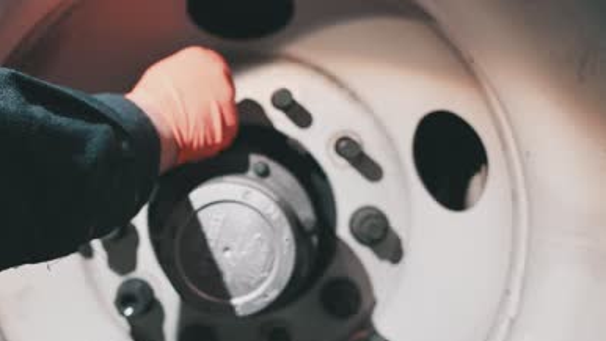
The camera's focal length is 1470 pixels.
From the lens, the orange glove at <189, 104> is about 147.2 centimetres away.
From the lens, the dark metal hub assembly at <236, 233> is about 141.6 centimetres away.
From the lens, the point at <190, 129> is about 145.6 centimetres away.
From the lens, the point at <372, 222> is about 144.1 centimetres away.
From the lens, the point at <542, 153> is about 127.4 centimetres away.
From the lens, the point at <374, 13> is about 142.0 centimetres away.
